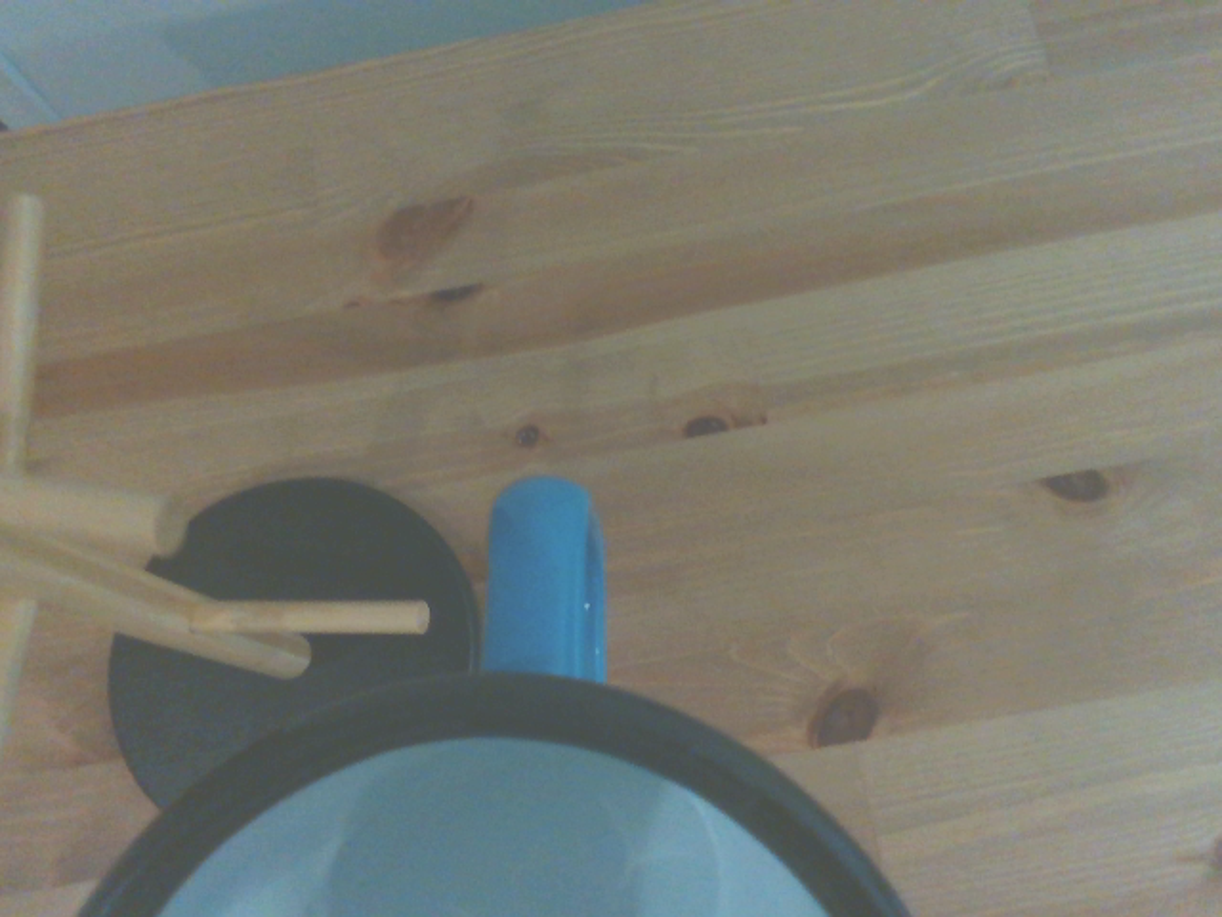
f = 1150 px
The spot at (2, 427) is 22.9 centimetres above the table.
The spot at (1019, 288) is 0.0 centimetres above the table.
